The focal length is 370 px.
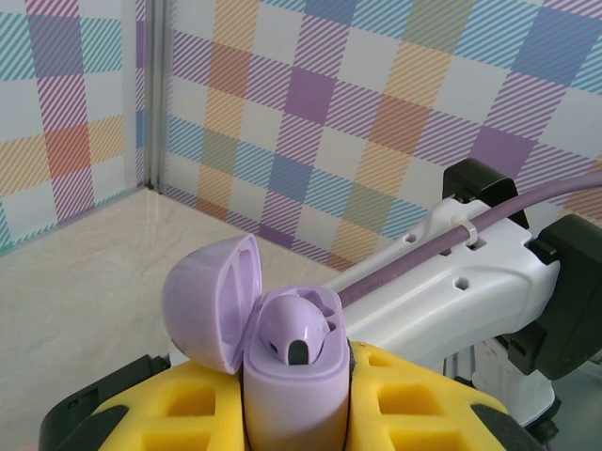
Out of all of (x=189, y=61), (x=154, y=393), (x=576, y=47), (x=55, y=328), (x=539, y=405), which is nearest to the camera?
(x=154, y=393)

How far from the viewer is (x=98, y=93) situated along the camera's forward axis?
68.5 cm

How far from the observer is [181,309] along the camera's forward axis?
0.07m

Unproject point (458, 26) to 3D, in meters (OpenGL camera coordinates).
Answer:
(0.254, 0.312, -0.570)

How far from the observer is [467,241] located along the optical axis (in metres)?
0.17

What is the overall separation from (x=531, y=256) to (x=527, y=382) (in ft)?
0.68

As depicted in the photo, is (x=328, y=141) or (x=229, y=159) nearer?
(x=328, y=141)

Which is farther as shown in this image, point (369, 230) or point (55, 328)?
point (369, 230)

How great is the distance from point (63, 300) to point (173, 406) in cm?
57.4

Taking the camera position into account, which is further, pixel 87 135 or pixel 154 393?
pixel 87 135

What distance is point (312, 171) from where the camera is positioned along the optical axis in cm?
76.4

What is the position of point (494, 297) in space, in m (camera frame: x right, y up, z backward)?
(0.085, -0.030, -0.157)

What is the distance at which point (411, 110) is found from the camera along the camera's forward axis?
2.117 feet

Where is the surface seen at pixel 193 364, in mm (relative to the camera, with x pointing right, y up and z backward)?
(-21, -28, -74)

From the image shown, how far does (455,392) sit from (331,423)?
2.2 cm

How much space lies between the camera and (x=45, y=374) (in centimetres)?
44.2

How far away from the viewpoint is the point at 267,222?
0.86m

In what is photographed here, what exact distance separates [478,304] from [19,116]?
68.1 centimetres

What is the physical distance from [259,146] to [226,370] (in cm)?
74.8

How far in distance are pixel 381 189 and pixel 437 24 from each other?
29.2 cm

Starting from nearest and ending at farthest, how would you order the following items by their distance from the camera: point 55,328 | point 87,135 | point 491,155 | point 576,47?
point 55,328 < point 576,47 < point 491,155 < point 87,135

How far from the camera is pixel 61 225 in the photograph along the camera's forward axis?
69.9cm

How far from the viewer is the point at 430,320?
0.15 metres
